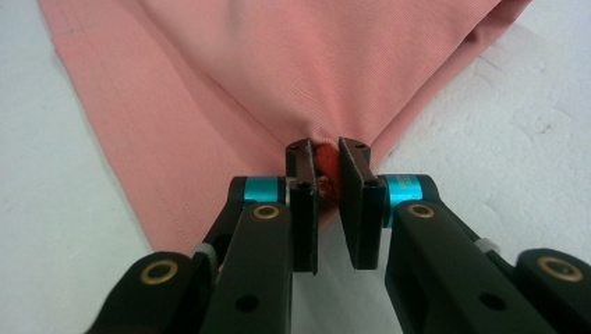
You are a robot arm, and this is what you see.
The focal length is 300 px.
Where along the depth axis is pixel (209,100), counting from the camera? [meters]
0.14 meters

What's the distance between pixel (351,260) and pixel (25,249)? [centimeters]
12 centimeters

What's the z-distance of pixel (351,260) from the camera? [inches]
4 inches

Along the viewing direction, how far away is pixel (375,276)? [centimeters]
9 centimeters

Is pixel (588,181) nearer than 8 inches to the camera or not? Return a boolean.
True

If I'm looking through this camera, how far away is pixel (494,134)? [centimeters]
12 centimeters

